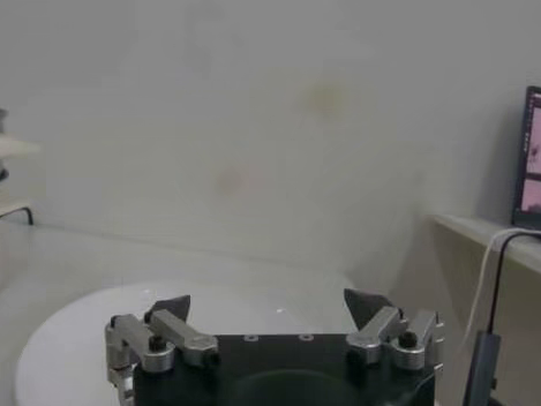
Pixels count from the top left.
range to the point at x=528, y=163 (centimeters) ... 71
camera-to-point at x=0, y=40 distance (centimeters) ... 67
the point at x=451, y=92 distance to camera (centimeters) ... 73
